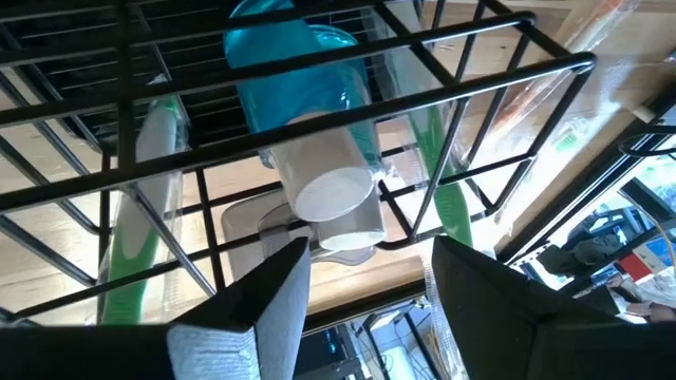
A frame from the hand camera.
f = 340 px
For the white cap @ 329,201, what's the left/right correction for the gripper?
left 1.5cm

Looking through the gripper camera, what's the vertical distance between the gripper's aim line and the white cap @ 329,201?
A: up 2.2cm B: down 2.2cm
A

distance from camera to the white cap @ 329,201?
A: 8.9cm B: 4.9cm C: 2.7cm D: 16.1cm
A

